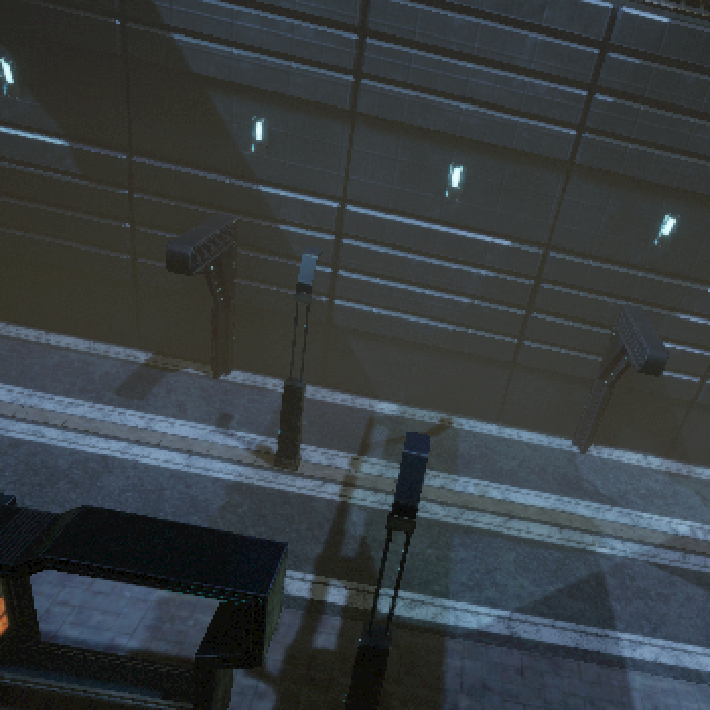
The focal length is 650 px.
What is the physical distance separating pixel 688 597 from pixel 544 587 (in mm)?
3845

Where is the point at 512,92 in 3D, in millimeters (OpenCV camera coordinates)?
(4180, -6626, 17489)

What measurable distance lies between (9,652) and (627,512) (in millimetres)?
15093

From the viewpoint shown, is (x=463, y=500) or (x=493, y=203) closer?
(x=463, y=500)

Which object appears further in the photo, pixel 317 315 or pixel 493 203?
pixel 317 315

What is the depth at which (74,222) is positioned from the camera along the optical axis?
21.1 metres

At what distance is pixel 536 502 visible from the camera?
17499 mm

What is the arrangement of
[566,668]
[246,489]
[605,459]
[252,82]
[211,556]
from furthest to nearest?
[605,459]
[252,82]
[246,489]
[566,668]
[211,556]

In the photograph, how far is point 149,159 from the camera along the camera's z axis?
66.2 ft

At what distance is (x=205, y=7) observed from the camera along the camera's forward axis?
18.2 metres

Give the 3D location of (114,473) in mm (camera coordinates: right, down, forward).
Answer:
(-5704, 3011, 16493)

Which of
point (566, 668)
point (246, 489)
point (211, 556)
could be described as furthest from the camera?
point (246, 489)

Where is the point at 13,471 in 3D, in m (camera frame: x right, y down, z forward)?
(-7.79, 2.86, 16.13)

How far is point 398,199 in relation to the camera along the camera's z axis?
63.3ft

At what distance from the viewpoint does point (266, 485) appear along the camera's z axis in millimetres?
16737

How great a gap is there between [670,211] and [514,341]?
571cm

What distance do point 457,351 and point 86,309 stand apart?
11.8 metres

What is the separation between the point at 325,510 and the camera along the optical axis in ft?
52.8

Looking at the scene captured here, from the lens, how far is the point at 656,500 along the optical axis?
60.1 ft

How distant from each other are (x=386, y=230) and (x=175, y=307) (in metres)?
7.25

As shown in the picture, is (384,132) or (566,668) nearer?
(566,668)

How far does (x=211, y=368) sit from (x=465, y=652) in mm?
12905

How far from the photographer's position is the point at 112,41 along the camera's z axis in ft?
62.3
